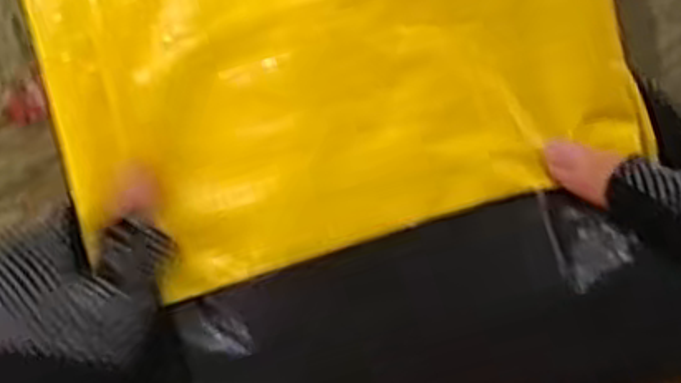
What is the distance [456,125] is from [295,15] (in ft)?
0.243

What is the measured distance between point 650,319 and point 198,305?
0.553 ft

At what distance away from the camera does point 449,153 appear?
431 mm

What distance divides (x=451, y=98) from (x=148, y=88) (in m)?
0.115

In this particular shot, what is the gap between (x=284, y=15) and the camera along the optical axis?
0.431 meters

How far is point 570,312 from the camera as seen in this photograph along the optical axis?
42.8 centimetres

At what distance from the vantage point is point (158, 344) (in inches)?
16.22

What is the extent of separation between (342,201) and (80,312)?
10.3 cm

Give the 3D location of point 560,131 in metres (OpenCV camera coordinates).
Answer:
(0.087, -0.024, 0.450)

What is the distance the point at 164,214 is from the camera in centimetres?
41.8

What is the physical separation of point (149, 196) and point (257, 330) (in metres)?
0.063

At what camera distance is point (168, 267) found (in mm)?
415

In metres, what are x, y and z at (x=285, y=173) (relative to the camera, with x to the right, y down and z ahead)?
(-0.020, -0.007, 0.422)

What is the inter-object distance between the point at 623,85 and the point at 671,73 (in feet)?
0.238

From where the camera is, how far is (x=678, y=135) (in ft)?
1.507

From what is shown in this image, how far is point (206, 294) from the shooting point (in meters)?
0.416

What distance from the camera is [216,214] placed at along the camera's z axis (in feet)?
1.375

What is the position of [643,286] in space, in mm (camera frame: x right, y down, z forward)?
(114, 35, 432)
